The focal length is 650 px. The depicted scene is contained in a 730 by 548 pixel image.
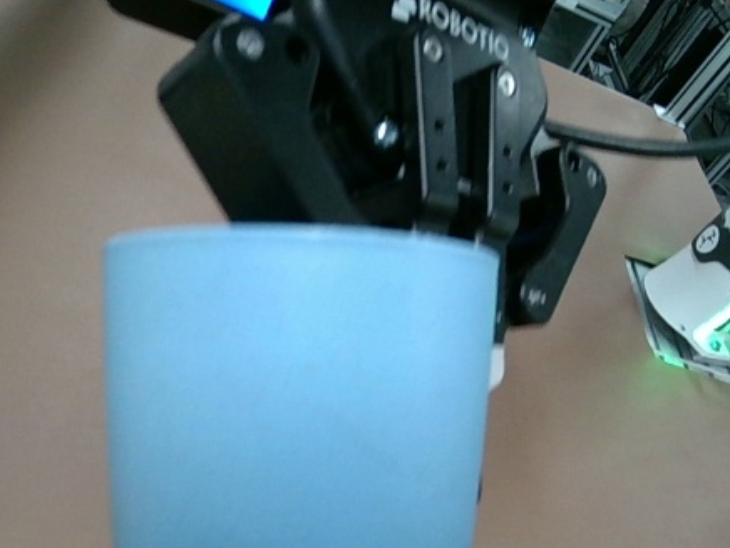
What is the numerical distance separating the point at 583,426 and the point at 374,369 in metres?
0.642

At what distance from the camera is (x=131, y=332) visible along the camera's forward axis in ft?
0.415

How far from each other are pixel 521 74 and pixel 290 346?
0.449ft

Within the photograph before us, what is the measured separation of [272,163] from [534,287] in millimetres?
98

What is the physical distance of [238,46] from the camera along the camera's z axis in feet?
0.500

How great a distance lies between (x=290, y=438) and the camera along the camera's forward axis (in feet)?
0.384

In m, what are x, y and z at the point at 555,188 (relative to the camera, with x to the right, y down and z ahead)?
(0.063, -0.028, 0.221)

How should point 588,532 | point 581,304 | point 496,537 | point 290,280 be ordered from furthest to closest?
point 581,304, point 588,532, point 496,537, point 290,280

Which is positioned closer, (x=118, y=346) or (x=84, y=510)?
(x=118, y=346)

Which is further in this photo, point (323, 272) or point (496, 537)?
point (496, 537)

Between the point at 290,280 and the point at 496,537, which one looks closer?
the point at 290,280

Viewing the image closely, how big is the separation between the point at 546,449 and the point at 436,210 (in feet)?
1.778

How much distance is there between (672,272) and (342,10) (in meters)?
0.899

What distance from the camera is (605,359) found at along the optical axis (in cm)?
79.3

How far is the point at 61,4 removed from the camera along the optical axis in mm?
865

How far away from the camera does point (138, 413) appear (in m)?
0.125

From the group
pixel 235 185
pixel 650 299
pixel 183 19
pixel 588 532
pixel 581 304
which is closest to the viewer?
pixel 235 185

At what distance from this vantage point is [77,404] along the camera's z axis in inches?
19.73

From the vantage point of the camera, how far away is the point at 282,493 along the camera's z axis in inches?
4.60

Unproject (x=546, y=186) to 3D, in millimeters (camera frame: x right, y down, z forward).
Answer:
(61, -29, 224)

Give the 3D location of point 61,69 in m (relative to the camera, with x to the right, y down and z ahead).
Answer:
(-0.362, -0.242, 0.776)

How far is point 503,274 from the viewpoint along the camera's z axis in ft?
0.669
